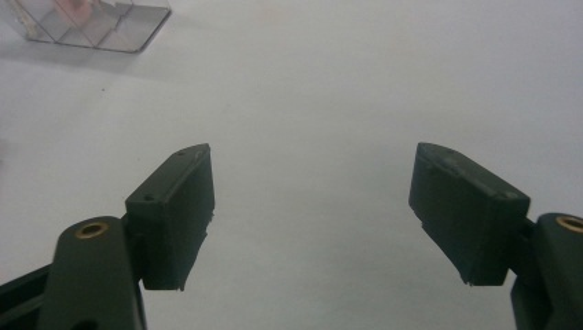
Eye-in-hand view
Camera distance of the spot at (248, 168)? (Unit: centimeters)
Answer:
16.9cm
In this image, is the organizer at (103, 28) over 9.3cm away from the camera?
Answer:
yes
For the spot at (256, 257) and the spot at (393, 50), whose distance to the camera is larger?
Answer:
the spot at (393, 50)
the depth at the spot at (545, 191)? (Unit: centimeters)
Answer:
14.2cm
